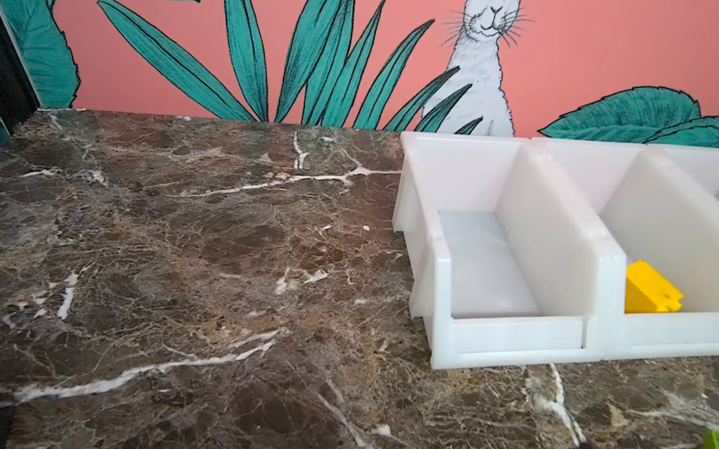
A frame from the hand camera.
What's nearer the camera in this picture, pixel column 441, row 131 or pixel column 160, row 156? pixel column 160, row 156
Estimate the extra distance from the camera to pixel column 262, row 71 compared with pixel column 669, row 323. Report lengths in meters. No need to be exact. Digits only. 0.22
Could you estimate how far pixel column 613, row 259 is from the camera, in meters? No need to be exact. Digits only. 0.26
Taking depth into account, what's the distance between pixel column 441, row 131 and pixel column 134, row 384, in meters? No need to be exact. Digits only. 0.45
